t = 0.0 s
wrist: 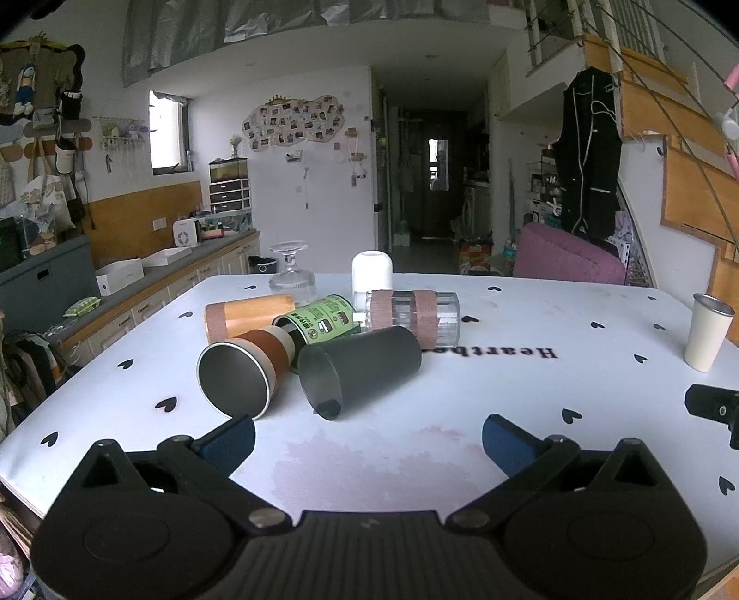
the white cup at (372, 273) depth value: 479 millimeters
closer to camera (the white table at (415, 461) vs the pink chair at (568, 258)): the white table
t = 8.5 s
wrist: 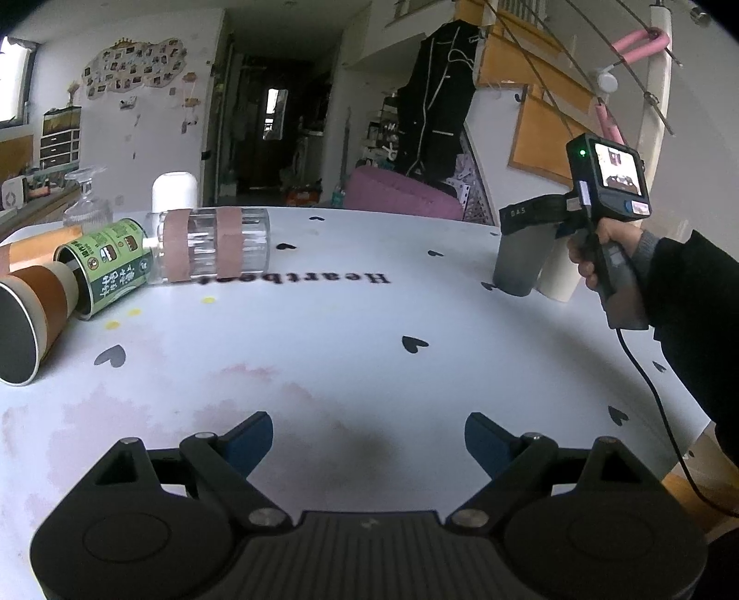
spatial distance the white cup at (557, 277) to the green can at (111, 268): 537 millimeters
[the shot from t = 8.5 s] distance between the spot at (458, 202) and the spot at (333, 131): 2044 millimeters
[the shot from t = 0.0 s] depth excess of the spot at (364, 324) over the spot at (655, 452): 171 millimeters
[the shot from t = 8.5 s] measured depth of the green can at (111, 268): 231 millimeters
